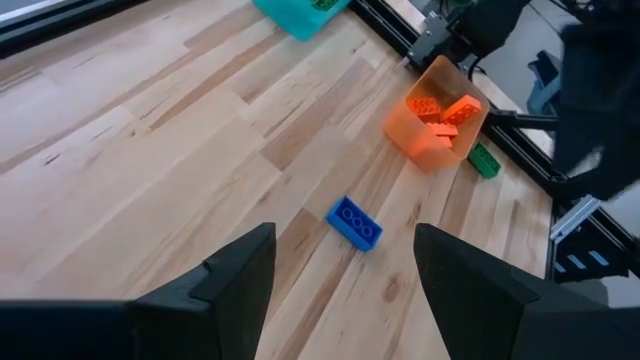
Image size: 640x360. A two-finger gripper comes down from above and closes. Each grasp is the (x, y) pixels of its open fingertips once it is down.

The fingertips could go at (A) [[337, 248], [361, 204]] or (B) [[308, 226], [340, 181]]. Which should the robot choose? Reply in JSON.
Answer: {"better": "A", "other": "slips"}

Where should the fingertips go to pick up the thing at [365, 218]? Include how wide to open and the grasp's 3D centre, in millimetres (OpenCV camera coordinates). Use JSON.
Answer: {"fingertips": [[334, 196], [368, 256]], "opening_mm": 84, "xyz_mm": [36, 54, 404]}

